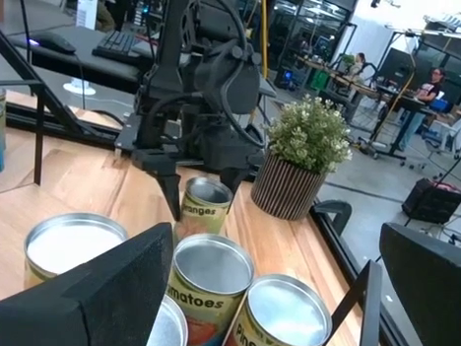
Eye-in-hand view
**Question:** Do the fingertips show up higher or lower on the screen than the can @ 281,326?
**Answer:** higher

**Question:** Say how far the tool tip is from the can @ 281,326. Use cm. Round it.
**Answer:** 14

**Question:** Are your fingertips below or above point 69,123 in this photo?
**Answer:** below

